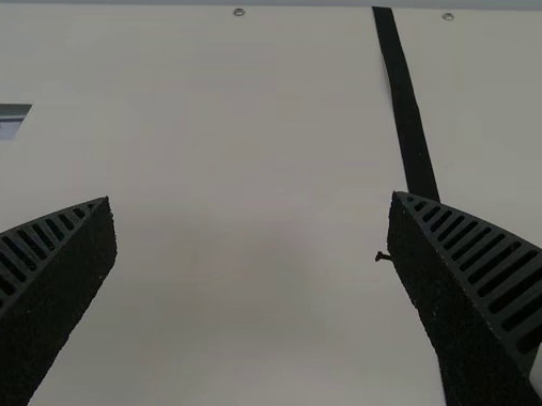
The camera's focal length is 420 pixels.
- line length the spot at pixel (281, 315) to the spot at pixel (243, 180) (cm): 12.5
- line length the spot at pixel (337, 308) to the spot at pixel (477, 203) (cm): 15.1
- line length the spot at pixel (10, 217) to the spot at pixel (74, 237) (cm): 29.0
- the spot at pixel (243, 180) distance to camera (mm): 356
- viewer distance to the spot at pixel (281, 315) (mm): 280
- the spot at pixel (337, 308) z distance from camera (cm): 28.3
